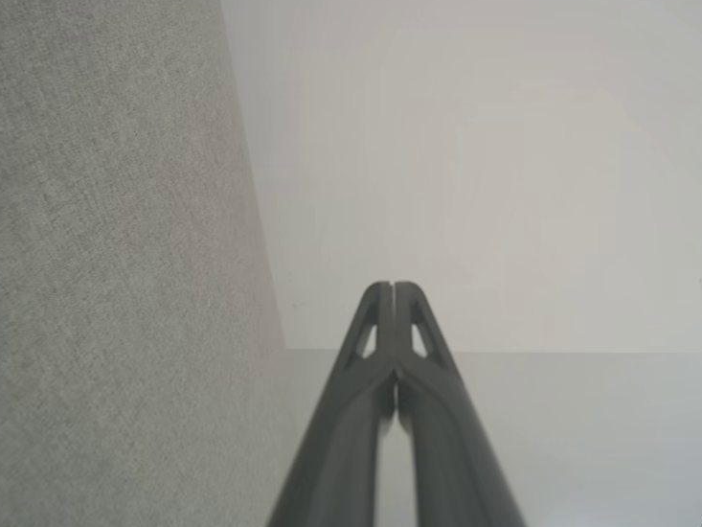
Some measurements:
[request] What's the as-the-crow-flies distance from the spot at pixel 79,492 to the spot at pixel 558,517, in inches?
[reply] 42.4
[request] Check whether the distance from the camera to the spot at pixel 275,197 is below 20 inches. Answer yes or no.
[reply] no
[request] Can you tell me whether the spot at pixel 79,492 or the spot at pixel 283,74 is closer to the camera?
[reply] spot at pixel 79,492
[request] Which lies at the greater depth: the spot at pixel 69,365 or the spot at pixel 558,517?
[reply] spot at pixel 558,517
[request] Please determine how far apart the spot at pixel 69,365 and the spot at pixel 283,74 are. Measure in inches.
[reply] 18.1
